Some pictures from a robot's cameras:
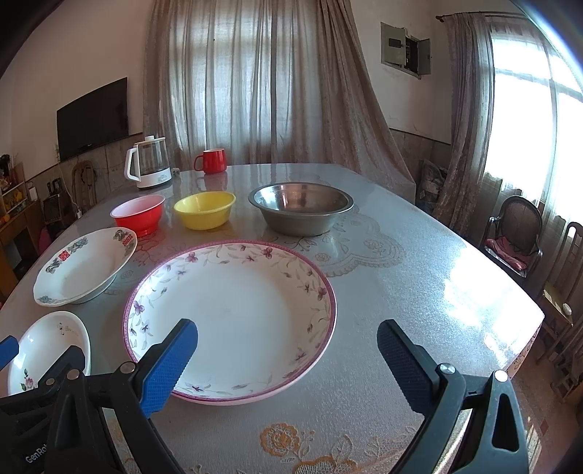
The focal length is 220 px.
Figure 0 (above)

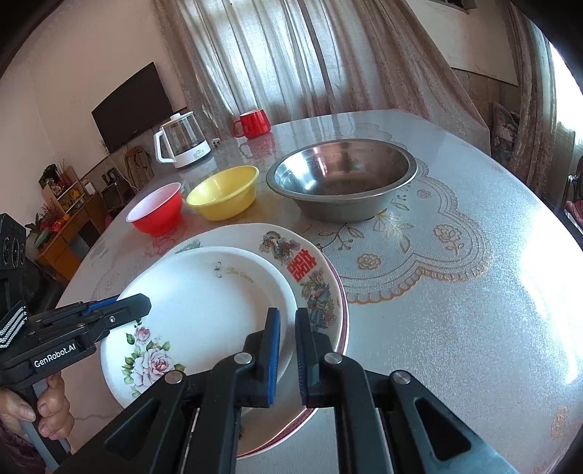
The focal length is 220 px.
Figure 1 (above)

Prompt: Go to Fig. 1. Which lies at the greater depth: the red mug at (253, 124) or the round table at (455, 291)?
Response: the red mug

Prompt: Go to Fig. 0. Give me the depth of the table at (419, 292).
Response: 24.7 cm

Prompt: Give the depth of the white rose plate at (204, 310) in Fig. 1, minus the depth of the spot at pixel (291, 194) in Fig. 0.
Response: -24.2 cm

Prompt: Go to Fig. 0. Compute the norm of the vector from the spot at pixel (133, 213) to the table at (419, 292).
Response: 52.2 cm

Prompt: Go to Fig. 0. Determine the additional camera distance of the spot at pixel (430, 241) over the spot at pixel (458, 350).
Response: 19.6 cm

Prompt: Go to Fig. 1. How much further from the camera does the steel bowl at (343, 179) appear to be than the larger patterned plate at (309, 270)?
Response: 12.7 cm

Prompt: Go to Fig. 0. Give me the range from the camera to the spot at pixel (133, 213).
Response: 38.1 cm

